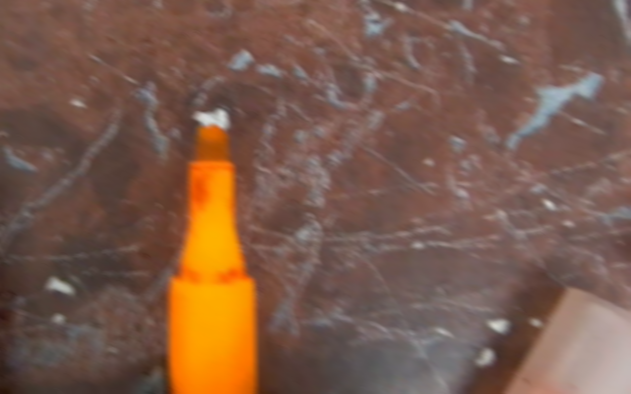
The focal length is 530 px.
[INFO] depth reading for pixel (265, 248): 10.4 centimetres
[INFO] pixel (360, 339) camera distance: 10.7 centimetres
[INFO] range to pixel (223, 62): 10.2 centimetres
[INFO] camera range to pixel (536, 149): 11.2 centimetres
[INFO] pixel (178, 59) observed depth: 10.0 centimetres
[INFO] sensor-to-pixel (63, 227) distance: 9.7 centimetres
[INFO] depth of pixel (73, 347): 9.8 centimetres
